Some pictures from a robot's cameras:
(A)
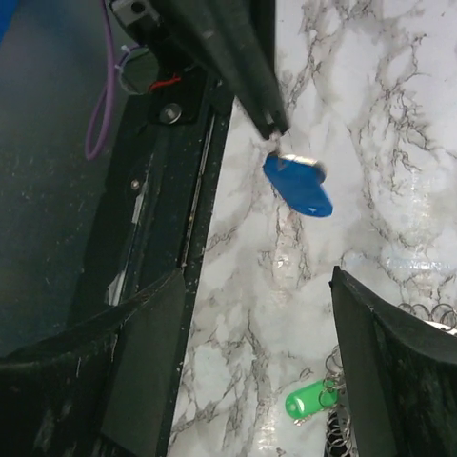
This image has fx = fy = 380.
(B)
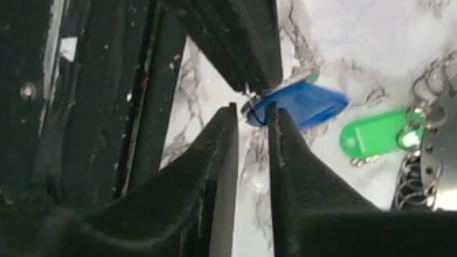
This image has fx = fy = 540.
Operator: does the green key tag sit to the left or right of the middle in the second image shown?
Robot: Right
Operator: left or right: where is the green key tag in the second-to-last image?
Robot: Right
